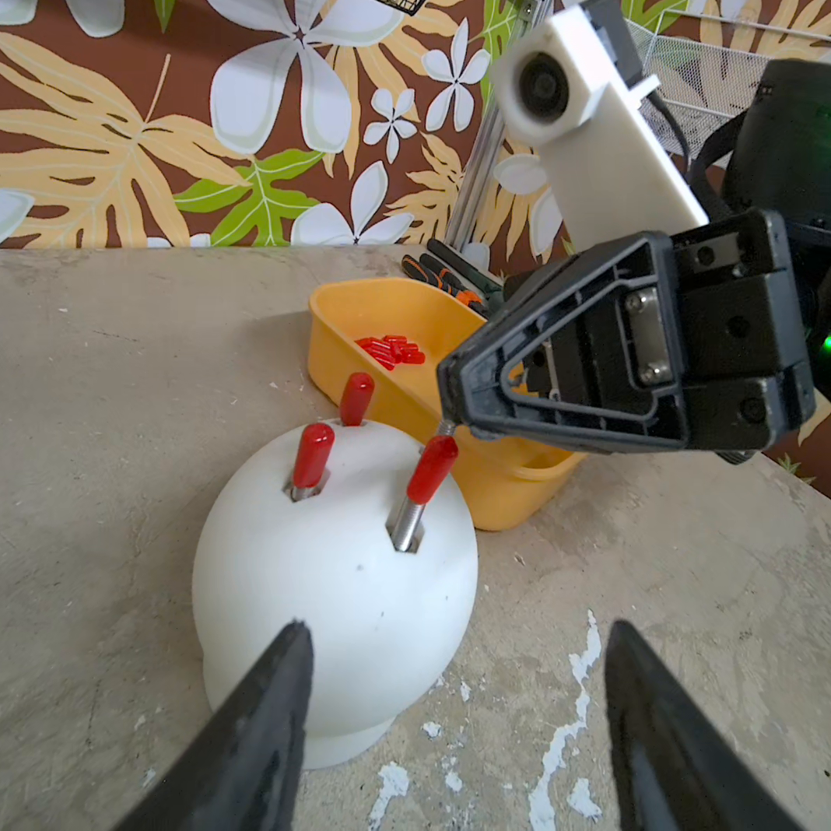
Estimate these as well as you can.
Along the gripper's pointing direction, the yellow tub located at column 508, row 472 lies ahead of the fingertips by 0.195 meters.
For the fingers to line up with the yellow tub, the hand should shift 0.027 meters to the right.
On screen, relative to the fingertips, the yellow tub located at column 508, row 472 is higher.
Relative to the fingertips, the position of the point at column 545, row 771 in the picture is lower.
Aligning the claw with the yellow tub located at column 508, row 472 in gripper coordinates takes 0.027 meters to the right and 0.117 meters down.
